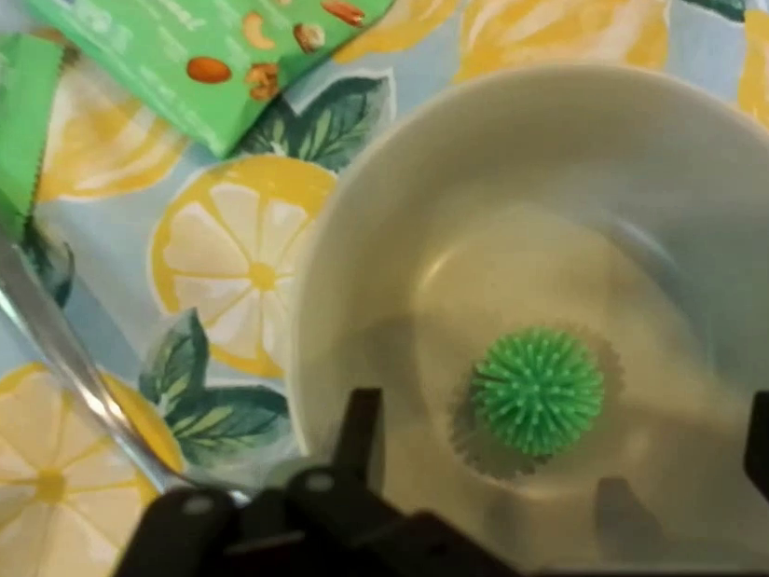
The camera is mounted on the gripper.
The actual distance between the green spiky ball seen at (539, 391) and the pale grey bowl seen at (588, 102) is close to 8.1 centimeters.
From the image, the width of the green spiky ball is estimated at 3.8 centimeters.
